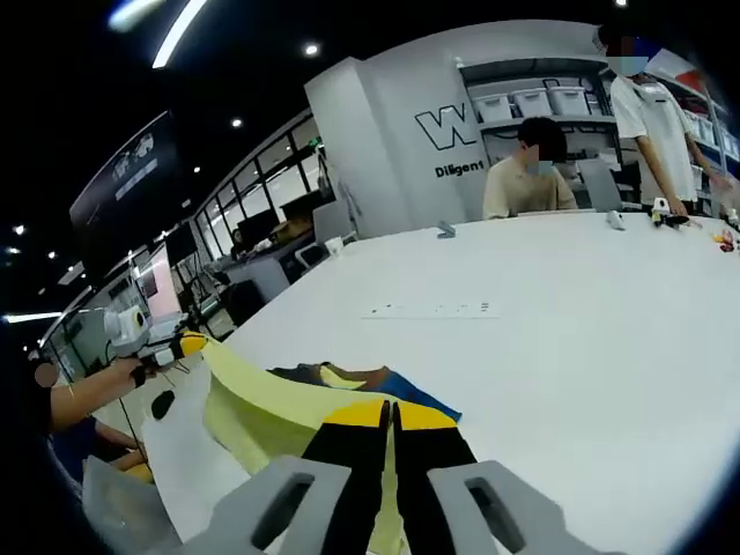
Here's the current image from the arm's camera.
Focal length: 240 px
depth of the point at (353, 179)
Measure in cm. Somewhere near 250.7 cm.
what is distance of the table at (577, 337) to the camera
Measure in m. About 0.265 m.
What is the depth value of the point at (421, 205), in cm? Looks like 260.2 cm.
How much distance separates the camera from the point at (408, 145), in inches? 91.6 in from the camera.
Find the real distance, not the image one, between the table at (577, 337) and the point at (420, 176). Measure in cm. ~254.9 cm
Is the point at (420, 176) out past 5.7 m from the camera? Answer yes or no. No.
